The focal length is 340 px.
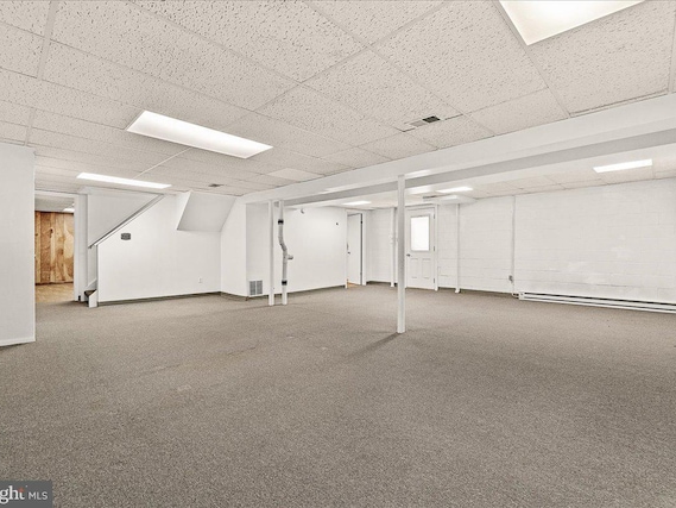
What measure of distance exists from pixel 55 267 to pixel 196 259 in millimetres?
6138

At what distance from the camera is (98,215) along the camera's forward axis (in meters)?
7.44

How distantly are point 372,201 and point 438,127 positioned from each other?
16.7 ft

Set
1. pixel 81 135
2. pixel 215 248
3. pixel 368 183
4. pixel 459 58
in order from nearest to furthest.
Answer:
pixel 459 58, pixel 81 135, pixel 368 183, pixel 215 248

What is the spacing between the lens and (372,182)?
5.05m

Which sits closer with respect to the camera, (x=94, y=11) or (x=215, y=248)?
(x=94, y=11)

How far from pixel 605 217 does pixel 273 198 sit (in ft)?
22.0

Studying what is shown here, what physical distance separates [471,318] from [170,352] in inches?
176

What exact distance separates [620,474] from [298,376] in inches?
89.4

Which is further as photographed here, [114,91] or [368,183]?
[368,183]

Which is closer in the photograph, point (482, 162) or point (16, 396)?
point (16, 396)

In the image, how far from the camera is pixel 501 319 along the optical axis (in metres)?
5.44

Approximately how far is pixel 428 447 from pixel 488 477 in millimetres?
354

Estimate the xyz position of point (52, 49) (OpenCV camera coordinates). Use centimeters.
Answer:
(-174, -125, 212)

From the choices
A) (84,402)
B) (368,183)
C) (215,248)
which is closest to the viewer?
(84,402)

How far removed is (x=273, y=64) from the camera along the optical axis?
2.24 m

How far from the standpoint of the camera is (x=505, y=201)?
799 cm

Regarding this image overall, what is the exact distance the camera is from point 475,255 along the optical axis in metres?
8.59

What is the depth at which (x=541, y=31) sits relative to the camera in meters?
1.88

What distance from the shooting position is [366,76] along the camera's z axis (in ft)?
7.84

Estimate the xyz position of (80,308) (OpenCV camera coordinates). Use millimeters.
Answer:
(-5002, 1064, 6739)

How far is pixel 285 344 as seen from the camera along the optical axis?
4.10 m

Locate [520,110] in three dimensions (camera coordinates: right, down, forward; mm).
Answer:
(1627, -1275, 2917)
